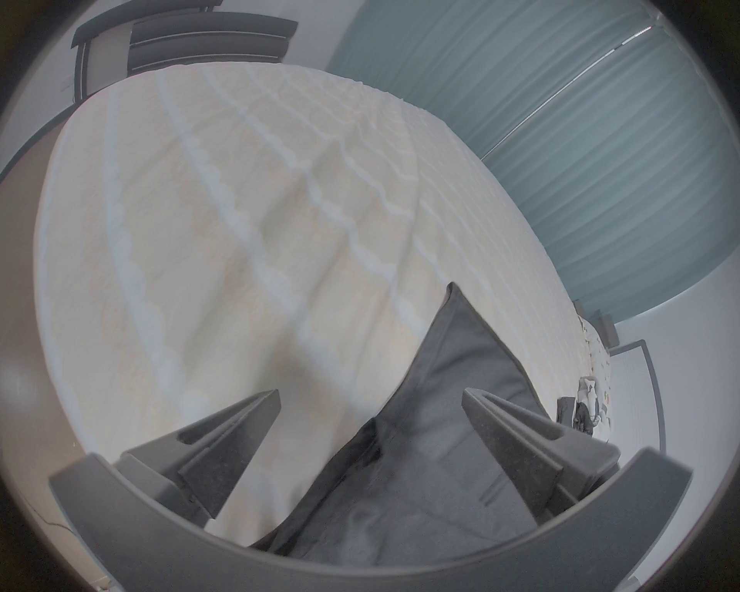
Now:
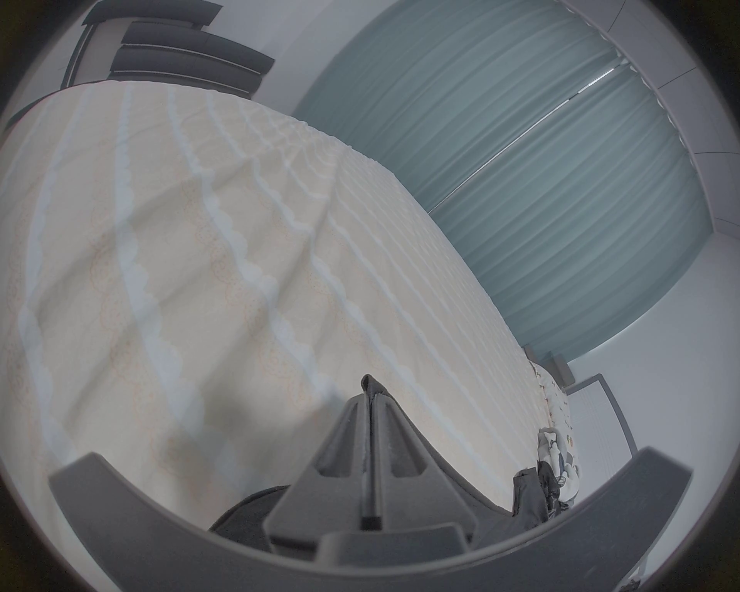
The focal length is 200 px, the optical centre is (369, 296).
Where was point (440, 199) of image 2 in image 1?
[493, 144]
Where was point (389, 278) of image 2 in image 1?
[466, 218]
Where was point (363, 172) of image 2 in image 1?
[422, 124]
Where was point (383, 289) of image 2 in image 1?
[464, 226]
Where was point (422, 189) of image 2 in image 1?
[474, 135]
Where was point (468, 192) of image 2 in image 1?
[521, 139]
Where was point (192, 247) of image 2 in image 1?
[354, 190]
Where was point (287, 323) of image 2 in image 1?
[420, 241]
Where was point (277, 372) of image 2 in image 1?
[423, 269]
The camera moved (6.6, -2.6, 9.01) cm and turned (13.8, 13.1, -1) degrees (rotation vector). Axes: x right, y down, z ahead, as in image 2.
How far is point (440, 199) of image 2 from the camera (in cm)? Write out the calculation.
Same point in image 1: (493, 144)
Lens distortion: too large to triangulate
Depth ≈ 124.5 cm
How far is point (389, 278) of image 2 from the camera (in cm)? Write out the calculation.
Same point in image 1: (466, 218)
Lens distortion: too large to triangulate
Depth ≈ 28.7 cm
